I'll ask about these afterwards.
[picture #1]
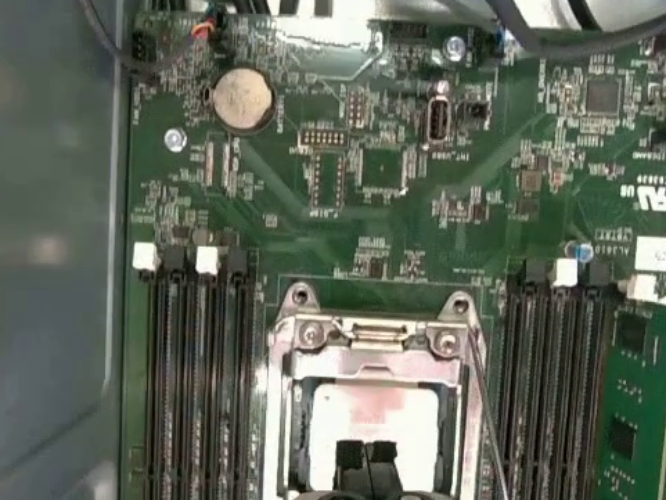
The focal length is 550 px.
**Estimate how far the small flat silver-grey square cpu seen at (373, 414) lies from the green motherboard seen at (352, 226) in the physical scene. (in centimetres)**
6.5

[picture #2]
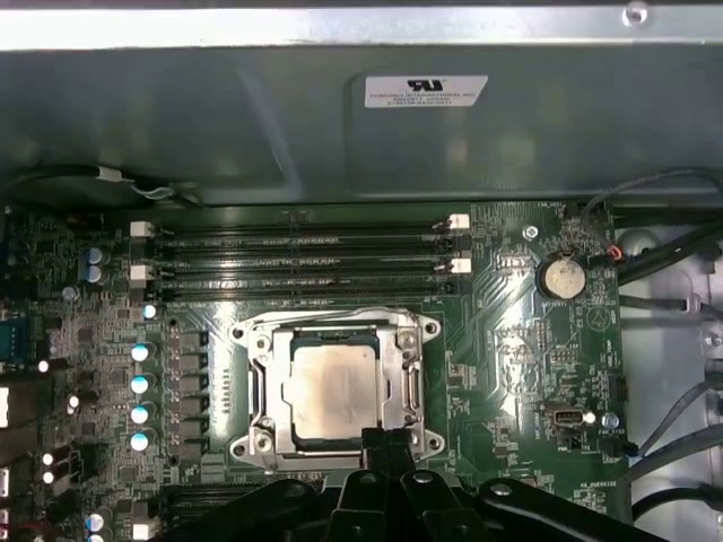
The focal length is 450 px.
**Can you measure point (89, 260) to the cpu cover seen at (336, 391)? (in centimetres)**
13.2

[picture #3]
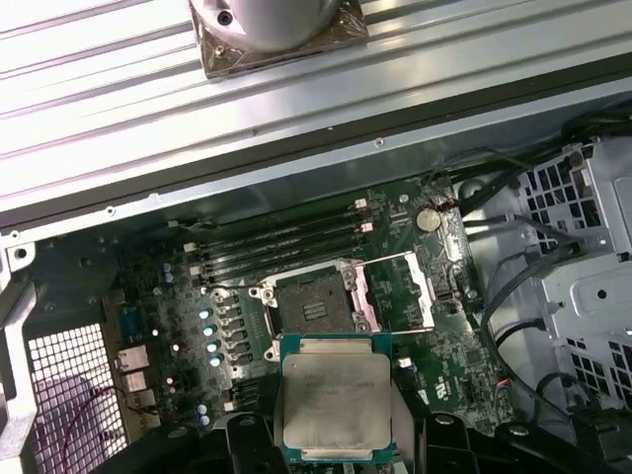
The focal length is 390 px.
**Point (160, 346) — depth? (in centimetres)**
33.6

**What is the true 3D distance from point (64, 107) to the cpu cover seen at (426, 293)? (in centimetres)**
38.1

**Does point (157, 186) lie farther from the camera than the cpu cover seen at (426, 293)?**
nope

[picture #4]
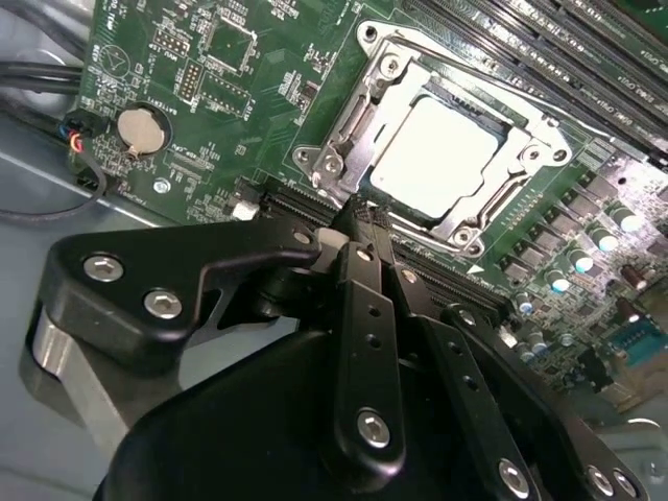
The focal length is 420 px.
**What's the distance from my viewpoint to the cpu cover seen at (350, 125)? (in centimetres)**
16.7

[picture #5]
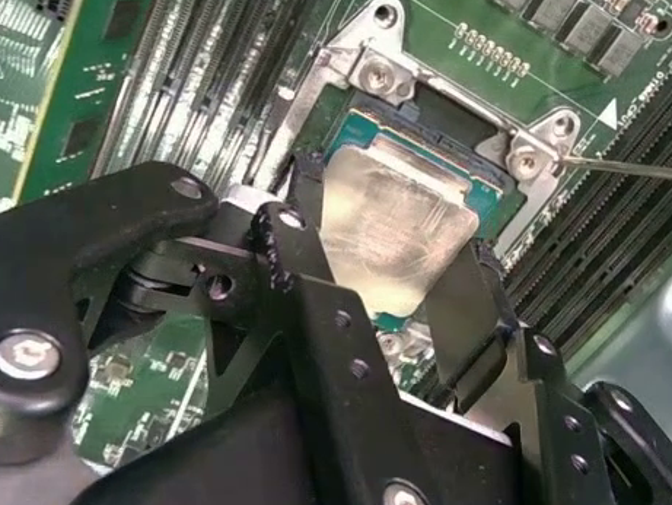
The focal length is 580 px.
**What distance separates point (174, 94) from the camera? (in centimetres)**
14.8

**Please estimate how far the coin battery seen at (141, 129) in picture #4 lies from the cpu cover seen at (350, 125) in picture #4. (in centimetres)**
8.9

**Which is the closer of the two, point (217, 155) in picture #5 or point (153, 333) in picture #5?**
point (217, 155) in picture #5

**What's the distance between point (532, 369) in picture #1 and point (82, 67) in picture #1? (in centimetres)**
17.5

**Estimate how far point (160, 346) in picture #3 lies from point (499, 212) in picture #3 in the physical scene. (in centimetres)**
32.4

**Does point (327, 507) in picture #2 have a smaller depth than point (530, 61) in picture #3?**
yep

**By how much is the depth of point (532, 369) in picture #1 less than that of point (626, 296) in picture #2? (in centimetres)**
4.5

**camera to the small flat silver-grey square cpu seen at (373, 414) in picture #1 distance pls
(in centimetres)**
18.6

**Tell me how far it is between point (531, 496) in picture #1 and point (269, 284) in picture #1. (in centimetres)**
11.9

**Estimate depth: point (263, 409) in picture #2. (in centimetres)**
21.2

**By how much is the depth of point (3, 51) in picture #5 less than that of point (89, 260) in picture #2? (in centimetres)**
6.6

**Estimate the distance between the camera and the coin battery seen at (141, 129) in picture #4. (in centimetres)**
17.5

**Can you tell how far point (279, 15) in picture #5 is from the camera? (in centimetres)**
13.9

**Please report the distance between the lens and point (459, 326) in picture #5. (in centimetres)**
13.8

